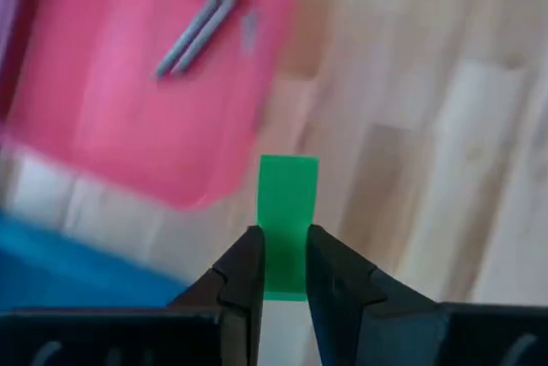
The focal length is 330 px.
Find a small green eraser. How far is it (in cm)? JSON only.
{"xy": [287, 212], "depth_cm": 9.9}
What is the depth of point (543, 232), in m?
0.19
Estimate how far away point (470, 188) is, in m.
0.20
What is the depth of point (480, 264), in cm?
20.1
